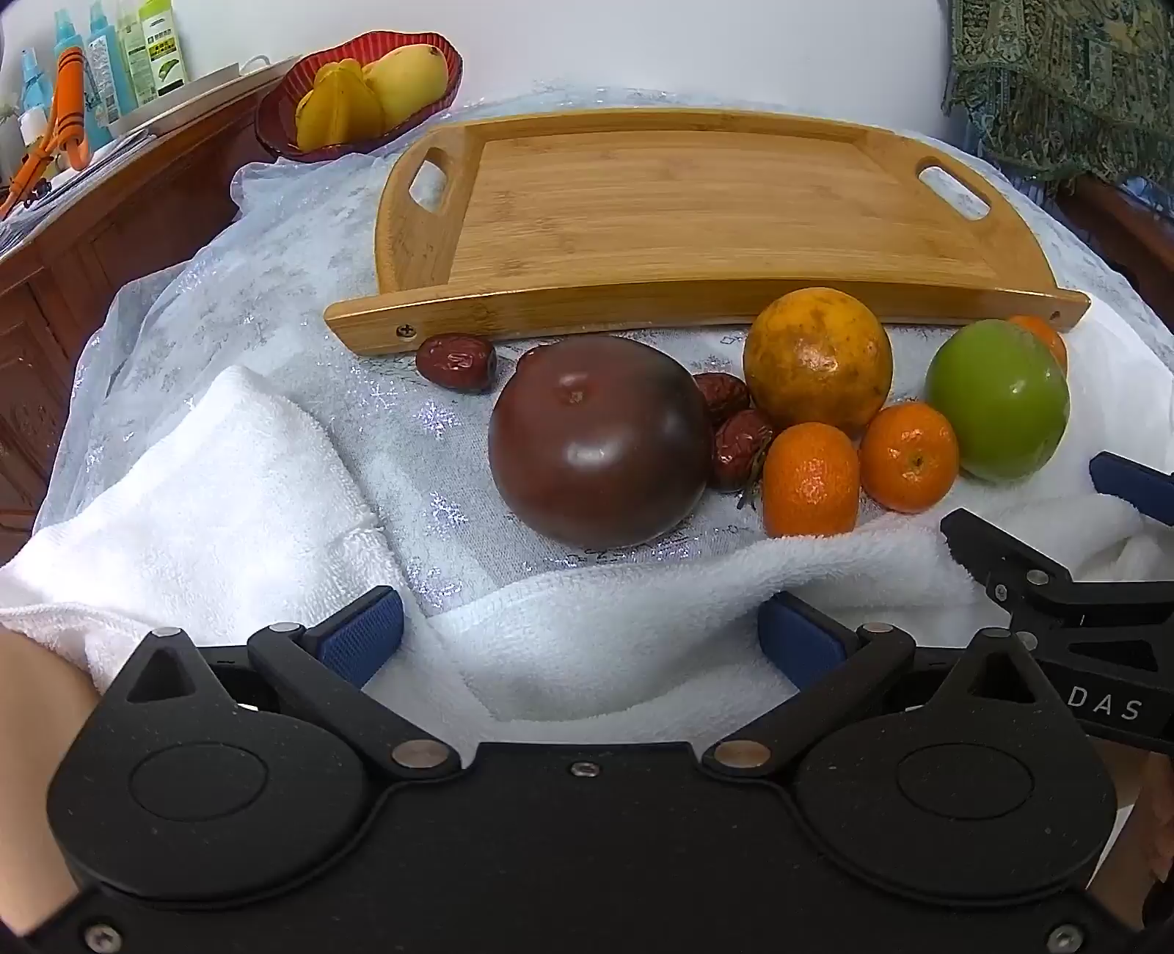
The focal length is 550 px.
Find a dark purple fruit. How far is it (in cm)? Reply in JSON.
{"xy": [599, 441], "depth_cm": 13.7}
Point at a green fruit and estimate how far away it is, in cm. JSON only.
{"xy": [999, 401], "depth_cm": 14.0}
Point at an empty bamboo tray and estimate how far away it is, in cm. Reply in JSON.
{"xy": [661, 199], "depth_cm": 27.4}
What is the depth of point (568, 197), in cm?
27.9
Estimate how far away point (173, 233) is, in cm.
35.2
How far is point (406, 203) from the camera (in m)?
0.234
